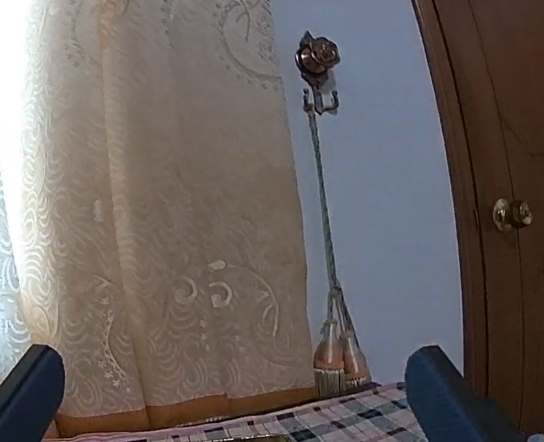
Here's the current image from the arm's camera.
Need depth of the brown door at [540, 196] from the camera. approx. 824 mm
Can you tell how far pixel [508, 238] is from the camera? approx. 767 mm
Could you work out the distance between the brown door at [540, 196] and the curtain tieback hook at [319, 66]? approx. 569 mm
